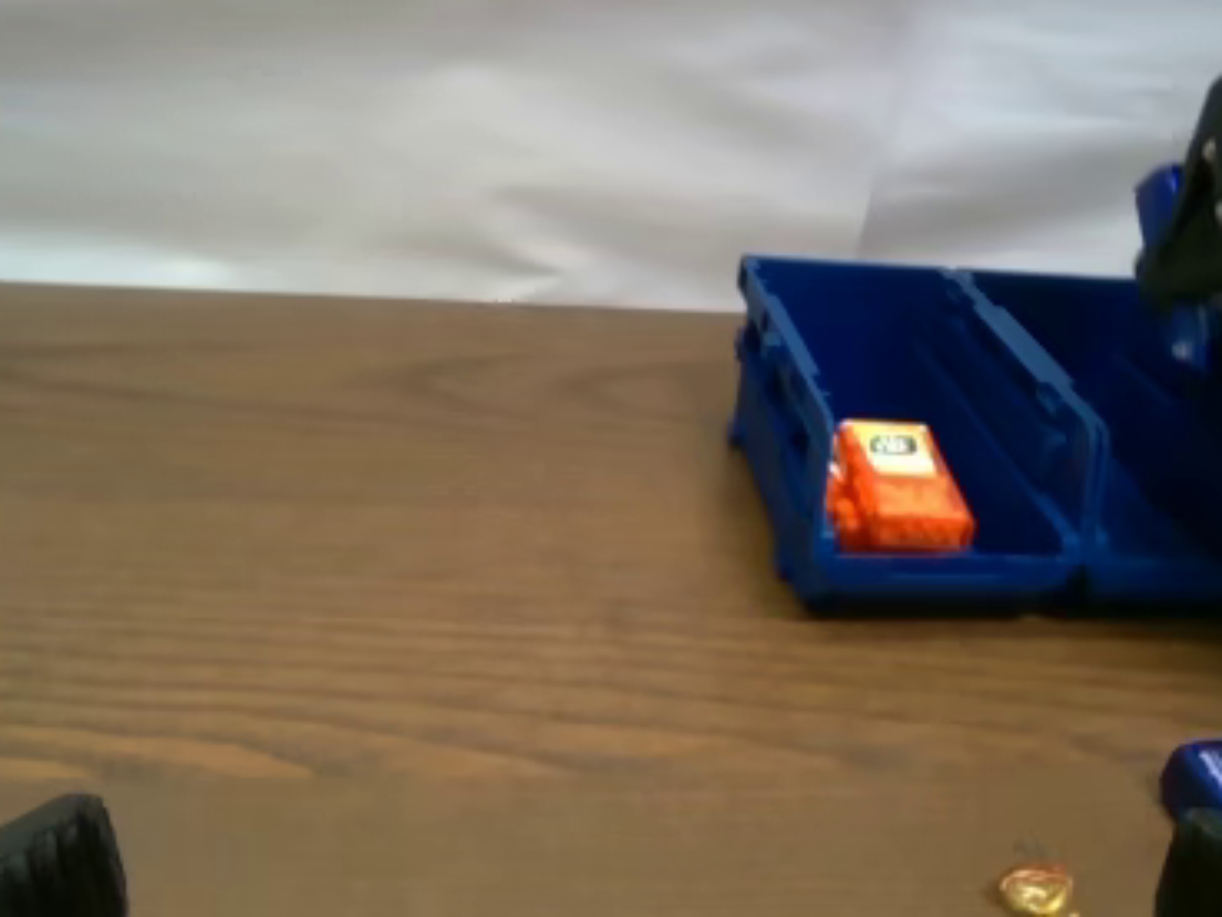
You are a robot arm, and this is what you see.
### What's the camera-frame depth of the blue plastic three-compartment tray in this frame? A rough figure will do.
roughly 18 inches

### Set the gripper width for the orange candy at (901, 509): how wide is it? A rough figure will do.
roughly 2 inches

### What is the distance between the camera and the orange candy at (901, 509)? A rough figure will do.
roughly 15 inches

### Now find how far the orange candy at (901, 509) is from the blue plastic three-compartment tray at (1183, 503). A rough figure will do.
roughly 6 inches

